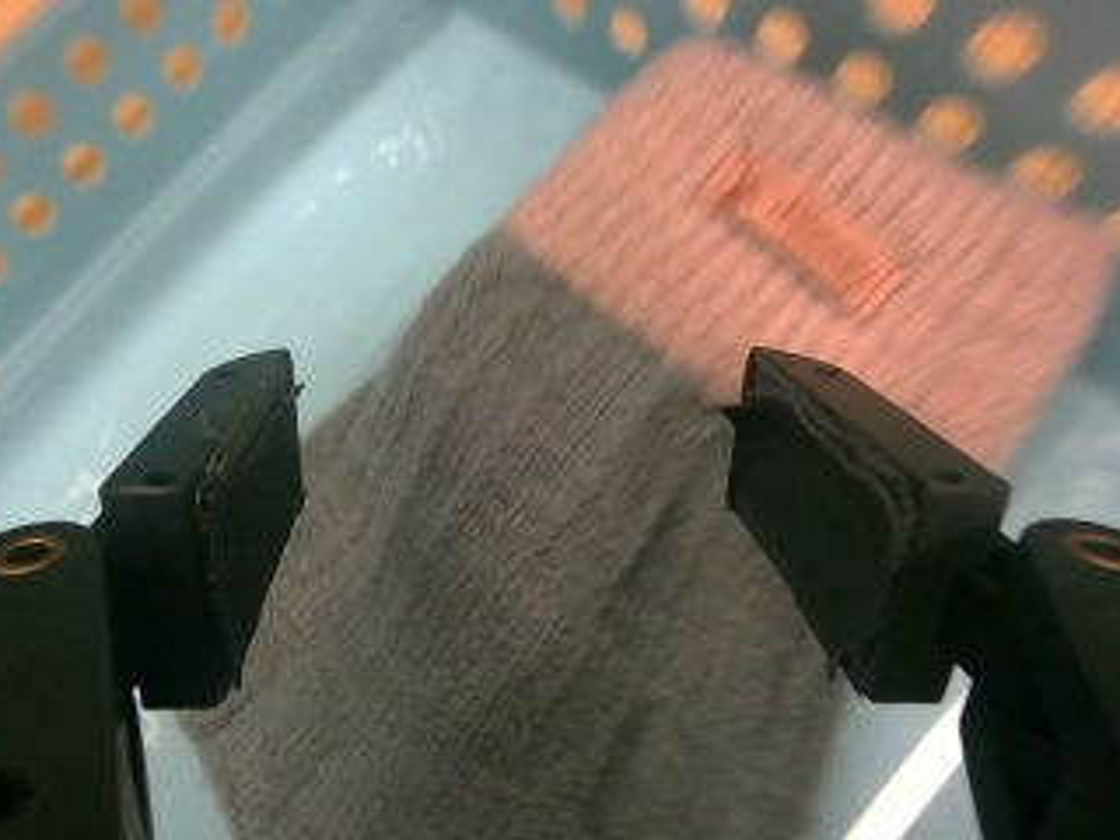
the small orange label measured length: 0.031 meters
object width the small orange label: 0.011 meters
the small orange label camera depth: 0.115 meters
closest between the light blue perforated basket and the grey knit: the grey knit
